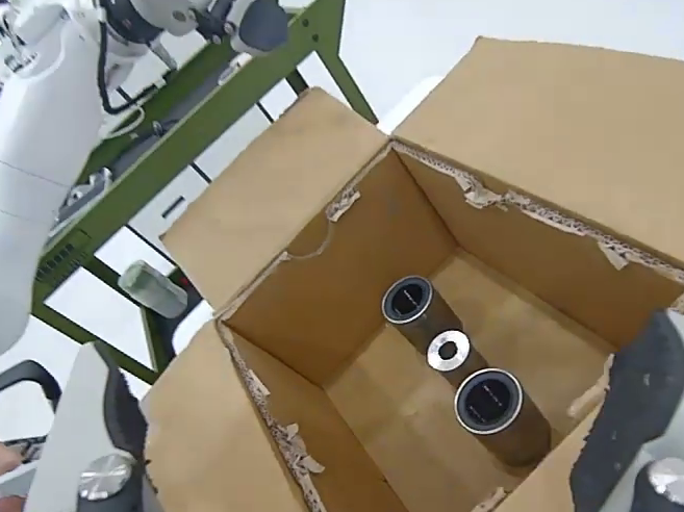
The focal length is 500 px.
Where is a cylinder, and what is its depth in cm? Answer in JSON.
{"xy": [494, 405], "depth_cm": 36.4}
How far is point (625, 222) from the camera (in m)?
0.267
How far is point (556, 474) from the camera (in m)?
0.222
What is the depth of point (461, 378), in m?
0.419
